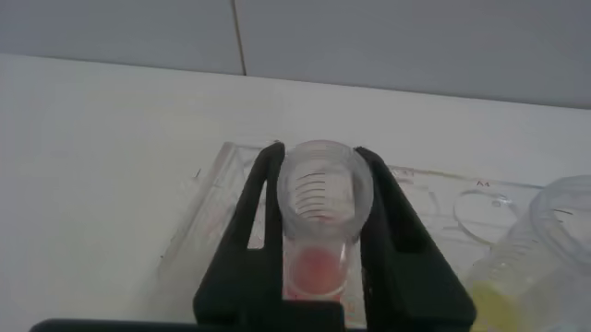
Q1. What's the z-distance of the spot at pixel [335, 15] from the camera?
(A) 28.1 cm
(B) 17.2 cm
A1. (A) 28.1 cm

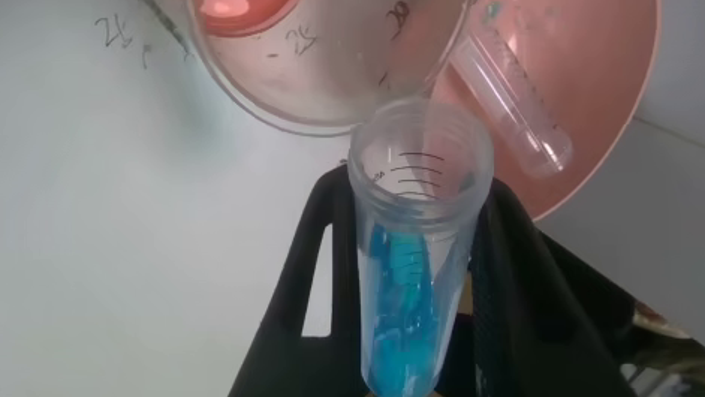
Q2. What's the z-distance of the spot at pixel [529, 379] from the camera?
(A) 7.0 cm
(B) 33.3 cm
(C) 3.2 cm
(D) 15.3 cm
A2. (A) 7.0 cm

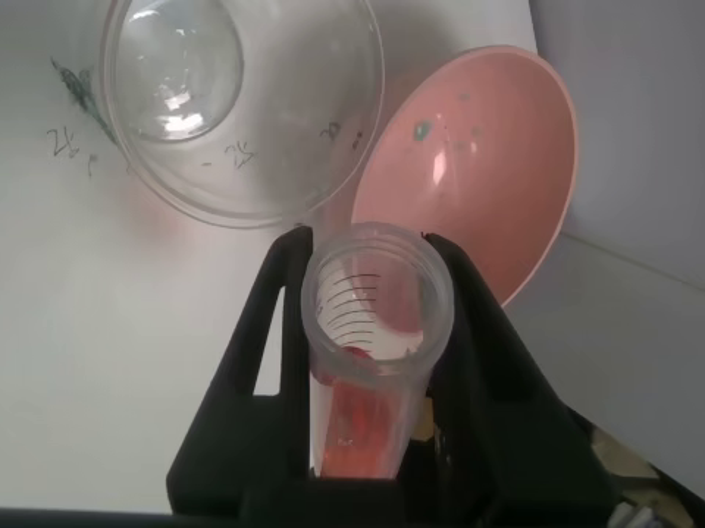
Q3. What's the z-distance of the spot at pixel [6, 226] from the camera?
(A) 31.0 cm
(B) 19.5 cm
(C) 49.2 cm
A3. (B) 19.5 cm

